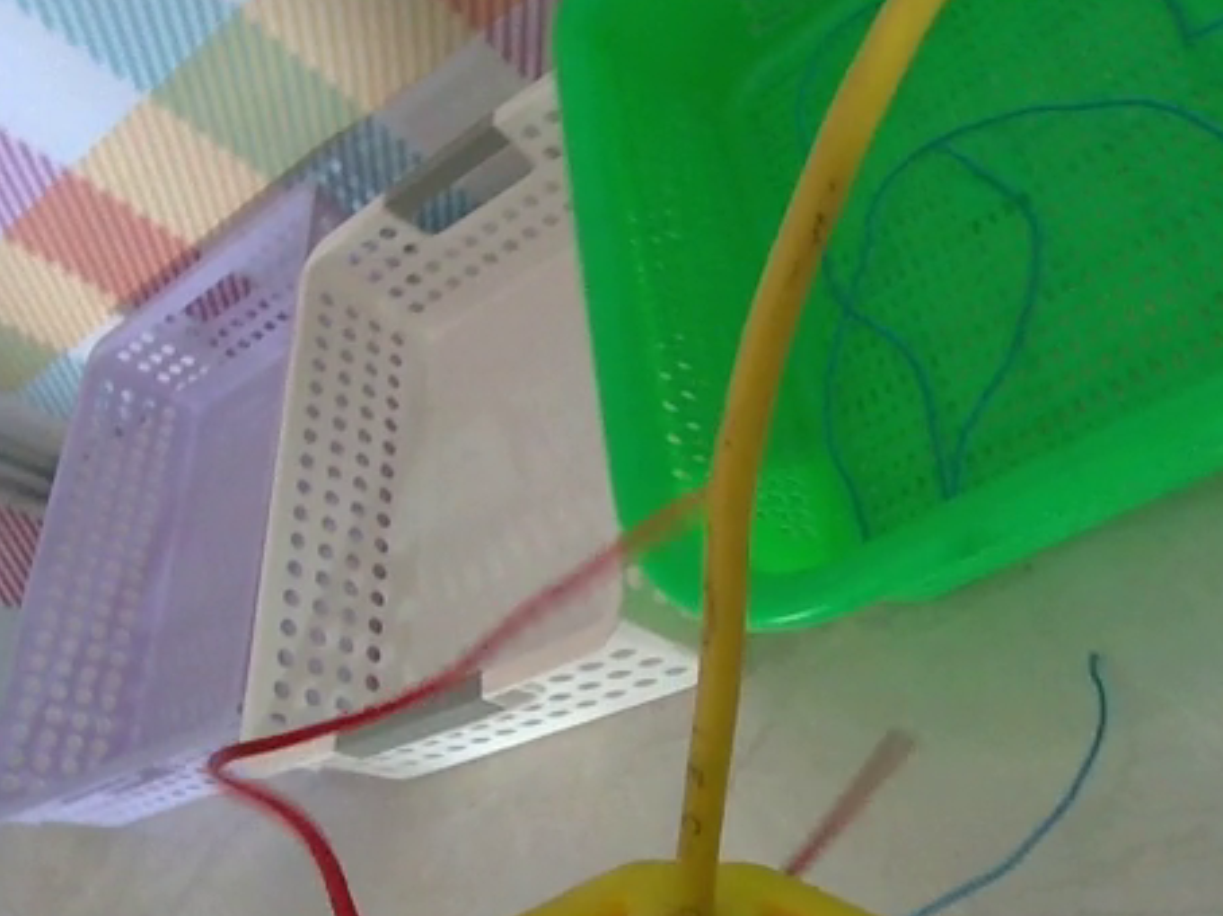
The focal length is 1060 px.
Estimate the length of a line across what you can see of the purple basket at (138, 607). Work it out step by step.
Real span ≈ 35.9 cm
Edges: (90, 823), (240, 231)
Span in pixels = √((240 − 90)² + (823 − 231)²) = 611 px
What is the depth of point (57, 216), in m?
0.670
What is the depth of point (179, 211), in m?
0.672
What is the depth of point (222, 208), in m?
0.671
